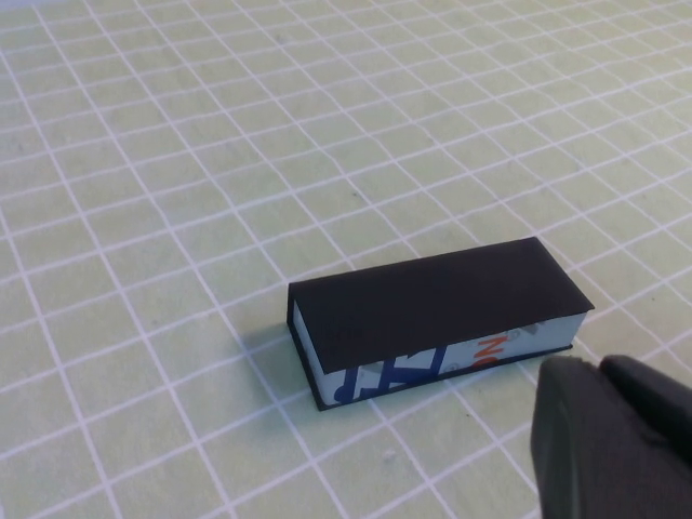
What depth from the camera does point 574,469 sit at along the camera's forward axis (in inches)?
3.20

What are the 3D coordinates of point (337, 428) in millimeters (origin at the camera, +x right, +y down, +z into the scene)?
(-2, 88, 362)

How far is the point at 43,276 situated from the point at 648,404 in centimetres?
40.1

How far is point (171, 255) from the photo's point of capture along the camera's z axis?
1.445ft

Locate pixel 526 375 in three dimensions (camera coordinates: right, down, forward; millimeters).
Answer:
(111, 64, 394)

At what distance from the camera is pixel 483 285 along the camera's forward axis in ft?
1.29

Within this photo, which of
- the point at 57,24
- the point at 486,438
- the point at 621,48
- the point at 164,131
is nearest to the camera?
the point at 486,438

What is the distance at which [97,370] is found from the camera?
37.5cm

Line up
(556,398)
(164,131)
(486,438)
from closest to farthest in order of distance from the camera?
1. (556,398)
2. (486,438)
3. (164,131)

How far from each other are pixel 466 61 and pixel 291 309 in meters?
0.39

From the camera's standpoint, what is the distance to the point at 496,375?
0.40m

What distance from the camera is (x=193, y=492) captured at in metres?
0.33

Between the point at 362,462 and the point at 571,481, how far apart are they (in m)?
0.27

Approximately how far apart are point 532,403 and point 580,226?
0.570 feet

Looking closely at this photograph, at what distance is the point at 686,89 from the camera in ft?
2.15

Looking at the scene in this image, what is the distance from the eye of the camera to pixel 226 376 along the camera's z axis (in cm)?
37.9

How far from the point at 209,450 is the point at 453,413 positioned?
137 mm

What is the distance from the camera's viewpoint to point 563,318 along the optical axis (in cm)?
38.3

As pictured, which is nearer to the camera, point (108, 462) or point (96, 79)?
point (108, 462)

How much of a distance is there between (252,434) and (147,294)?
0.12m

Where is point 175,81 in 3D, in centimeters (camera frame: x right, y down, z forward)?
(-14.8, -16.8, 58.6)

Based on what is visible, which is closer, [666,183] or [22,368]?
[22,368]

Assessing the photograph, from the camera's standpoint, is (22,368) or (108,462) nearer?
(108,462)
